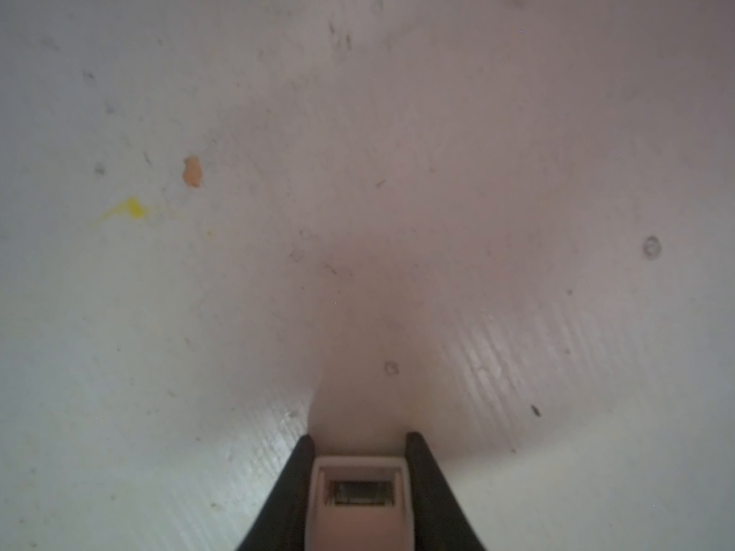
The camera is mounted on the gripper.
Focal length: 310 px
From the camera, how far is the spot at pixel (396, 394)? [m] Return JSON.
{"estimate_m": 0.10}

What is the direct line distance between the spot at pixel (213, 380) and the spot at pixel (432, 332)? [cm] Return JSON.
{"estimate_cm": 7}

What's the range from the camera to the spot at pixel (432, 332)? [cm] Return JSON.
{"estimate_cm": 9}

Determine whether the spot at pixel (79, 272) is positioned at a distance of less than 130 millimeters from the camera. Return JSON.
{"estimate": true}

